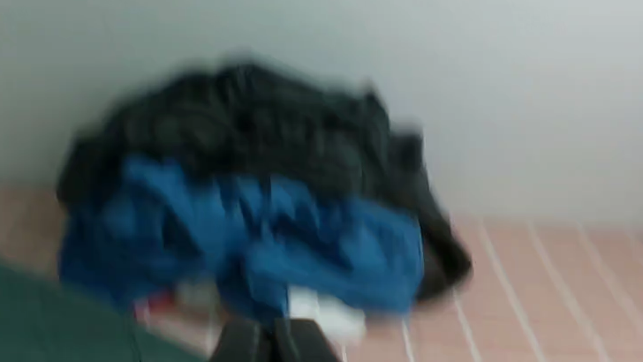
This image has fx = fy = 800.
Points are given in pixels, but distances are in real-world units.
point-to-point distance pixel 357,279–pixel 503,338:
138 mm
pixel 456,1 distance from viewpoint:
565 mm
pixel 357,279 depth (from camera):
467 mm
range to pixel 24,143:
627 mm
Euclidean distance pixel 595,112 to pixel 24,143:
441 mm
